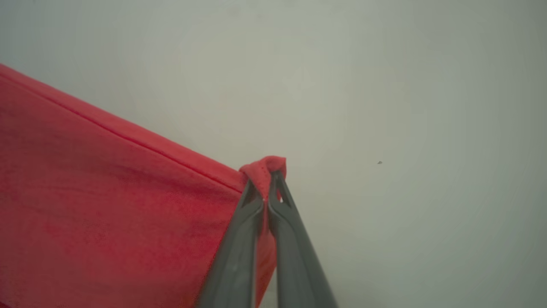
Depth to pixel (491,99), please. Answer in cm.
=> roughly 29.7 centimetres
Depth to pixel (453,262), please. Answer in cm.
=> roughly 39.6 centimetres
Depth to pixel (454,255), please. Answer in cm.
=> roughly 39.0 centimetres
